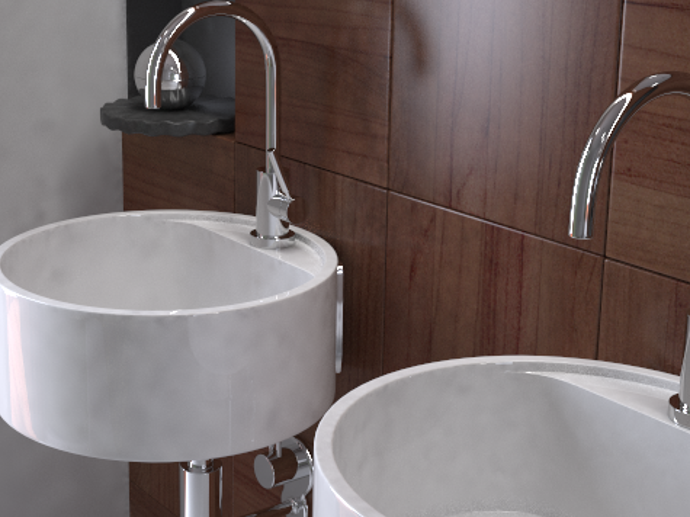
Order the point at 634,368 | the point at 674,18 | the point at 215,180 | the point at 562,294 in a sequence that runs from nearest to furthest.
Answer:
1. the point at 674,18
2. the point at 634,368
3. the point at 562,294
4. the point at 215,180

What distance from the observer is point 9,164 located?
1.87 m

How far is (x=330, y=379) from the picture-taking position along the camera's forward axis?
152cm

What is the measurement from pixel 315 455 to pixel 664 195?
1.36 feet

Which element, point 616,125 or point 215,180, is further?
point 215,180

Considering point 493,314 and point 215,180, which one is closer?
point 493,314

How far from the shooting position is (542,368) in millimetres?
1244

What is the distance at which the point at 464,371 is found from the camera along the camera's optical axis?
1.23 m

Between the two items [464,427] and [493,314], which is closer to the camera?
[464,427]

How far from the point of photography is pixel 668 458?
1152mm

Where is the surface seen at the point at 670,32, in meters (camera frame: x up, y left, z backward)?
(0.20, -0.29, -1.17)

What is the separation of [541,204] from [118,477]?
1087 millimetres

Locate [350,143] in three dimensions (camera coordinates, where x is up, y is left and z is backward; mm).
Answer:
(138, -7, -1544)

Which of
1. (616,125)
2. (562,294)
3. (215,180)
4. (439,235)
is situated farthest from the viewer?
(215,180)

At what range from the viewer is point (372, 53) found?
148cm

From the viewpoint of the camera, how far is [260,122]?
168 centimetres

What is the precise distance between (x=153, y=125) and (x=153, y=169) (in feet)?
0.61

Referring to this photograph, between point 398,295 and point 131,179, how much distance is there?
627 millimetres

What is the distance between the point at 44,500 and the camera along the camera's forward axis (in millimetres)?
2063

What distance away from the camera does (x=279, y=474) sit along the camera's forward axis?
66.9 inches

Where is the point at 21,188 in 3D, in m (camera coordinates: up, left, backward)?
(0.10, 0.49, -1.90)

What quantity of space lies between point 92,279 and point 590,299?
0.70 metres

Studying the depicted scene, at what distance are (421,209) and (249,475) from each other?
57cm
